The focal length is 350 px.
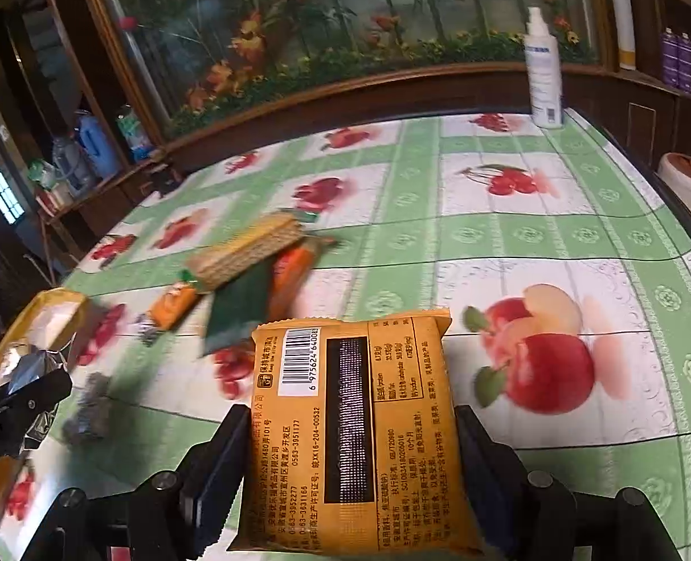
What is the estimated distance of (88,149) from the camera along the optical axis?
1321mm

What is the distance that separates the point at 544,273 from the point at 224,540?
0.821ft

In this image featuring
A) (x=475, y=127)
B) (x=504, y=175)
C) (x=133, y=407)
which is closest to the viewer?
(x=133, y=407)

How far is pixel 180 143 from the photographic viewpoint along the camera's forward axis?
129.8cm

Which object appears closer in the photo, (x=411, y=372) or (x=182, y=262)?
(x=411, y=372)

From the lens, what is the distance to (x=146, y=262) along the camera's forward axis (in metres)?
0.406

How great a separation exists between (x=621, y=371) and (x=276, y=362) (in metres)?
0.176

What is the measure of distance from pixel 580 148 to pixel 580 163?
46mm

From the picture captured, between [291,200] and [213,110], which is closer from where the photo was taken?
[291,200]

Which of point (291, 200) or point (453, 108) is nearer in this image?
point (291, 200)

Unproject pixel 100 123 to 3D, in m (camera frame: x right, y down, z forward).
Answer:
(-1.162, -0.790, 1.258)

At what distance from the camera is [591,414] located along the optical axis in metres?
0.132

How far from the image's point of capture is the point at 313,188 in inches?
15.80

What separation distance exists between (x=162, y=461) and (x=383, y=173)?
0.348 meters

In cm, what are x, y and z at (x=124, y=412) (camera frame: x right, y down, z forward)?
(-17.3, 9.7, 21.9)

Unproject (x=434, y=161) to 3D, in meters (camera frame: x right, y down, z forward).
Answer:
(0.099, -0.136, 0.372)

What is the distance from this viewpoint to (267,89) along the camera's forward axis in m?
1.172

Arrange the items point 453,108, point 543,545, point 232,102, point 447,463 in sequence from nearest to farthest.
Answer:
point 543,545 → point 447,463 → point 453,108 → point 232,102

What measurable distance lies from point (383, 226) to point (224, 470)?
25.1 cm

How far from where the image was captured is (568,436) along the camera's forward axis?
129mm

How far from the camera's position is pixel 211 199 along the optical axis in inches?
19.39

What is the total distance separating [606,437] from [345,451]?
0.427ft

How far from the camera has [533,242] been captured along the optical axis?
0.235 metres
